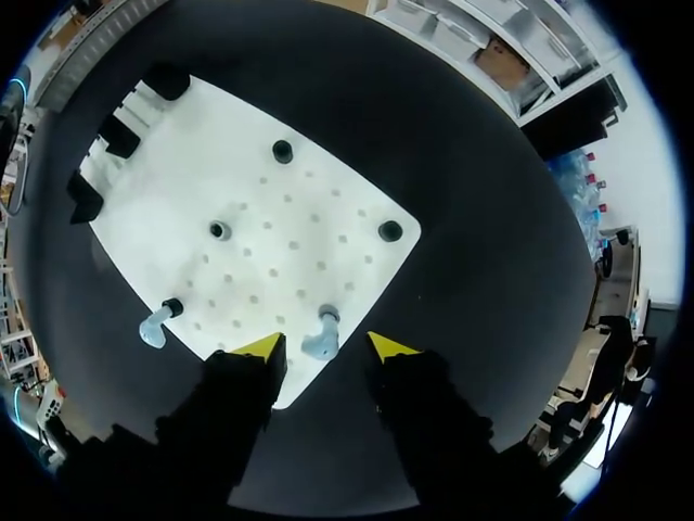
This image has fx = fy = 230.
Give me the range from the camera to pixel (396,286). Tell me briefly. The distance from the camera to pixel (396,286) is 0.141 m.
How far is pixel (396,286) away from pixel (393,139)? Tell me briefly. The straight-line distance between pixel (396,286) and pixel (393,139) is 0.100 m.
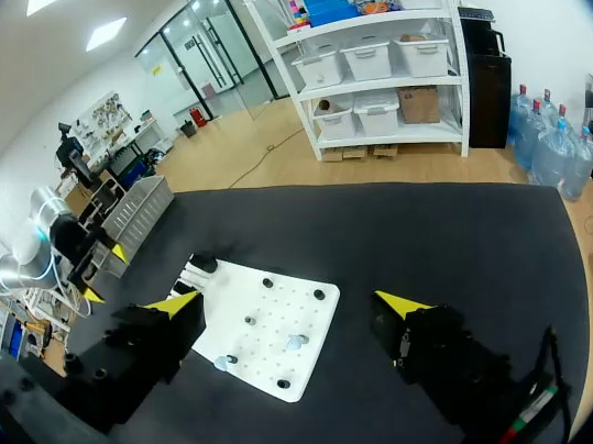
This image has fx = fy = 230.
Give me the range from the camera to pixel (365,56). Tell me briefly. The distance from the camera to pixel (365,56) is 1.042 m.
How far is pixel (158,166) away from pixel (454,197)? Tell me briefly. The straight-line distance between pixel (158,166) and pixel (454,197) is 4.275 m.
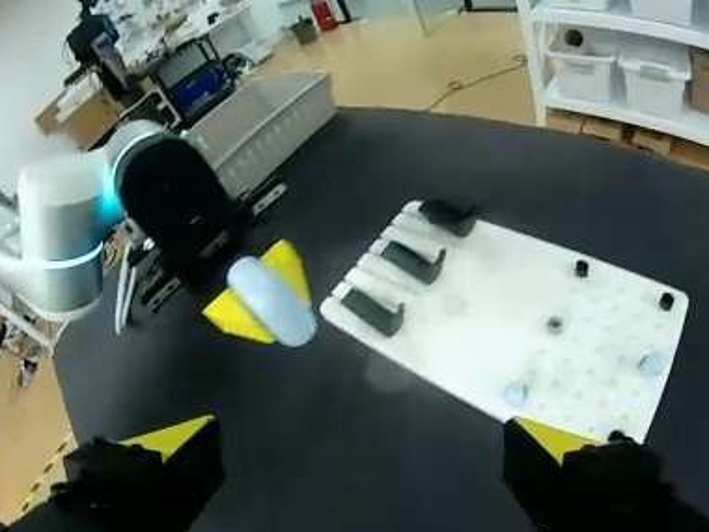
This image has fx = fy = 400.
Give me the range from the camera to pixel (543,195). Tell me briefly. The distance from the camera to pixel (543,195) is 0.364 m.
How far is pixel (131,36) away from pixel (206,109)? Tell me briefly. The straight-line distance between pixel (131,36) and pixel (206,109) is 1.248 m.
